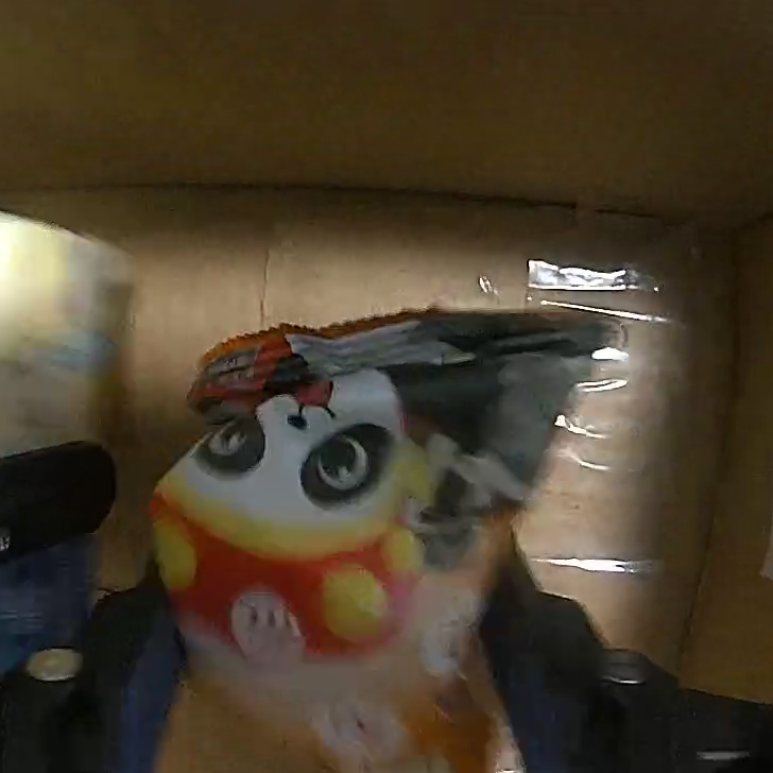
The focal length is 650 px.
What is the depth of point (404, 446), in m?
0.088
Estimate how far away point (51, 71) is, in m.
0.091
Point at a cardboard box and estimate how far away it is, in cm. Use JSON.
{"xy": [313, 103], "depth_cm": 10.4}
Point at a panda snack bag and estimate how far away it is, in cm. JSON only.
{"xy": [330, 539], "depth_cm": 8.9}
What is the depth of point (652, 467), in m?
0.147
